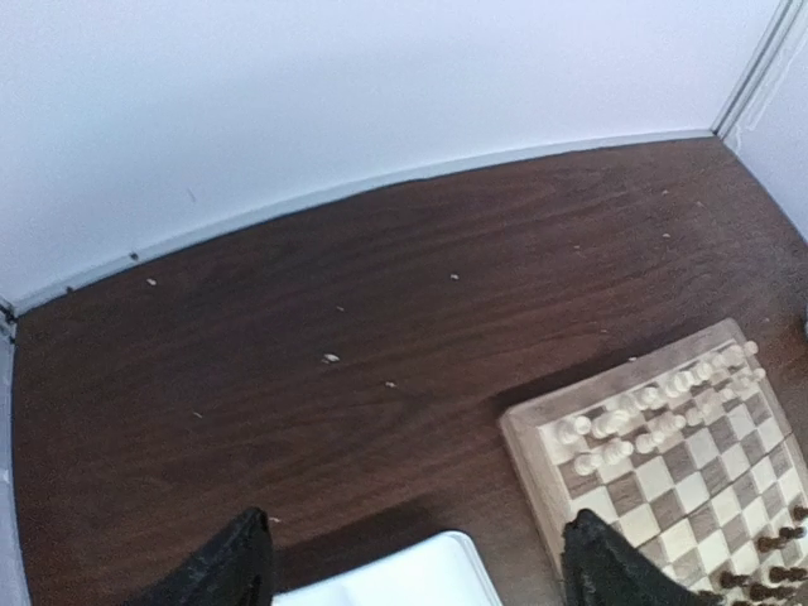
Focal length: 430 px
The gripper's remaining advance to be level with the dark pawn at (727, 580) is 67 mm.
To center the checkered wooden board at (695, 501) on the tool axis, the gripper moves 230 mm right and 169 mm down.
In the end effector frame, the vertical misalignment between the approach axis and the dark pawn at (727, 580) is 212 mm down.
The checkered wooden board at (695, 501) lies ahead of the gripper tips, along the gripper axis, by 129 mm.
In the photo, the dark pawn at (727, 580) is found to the right of the gripper.
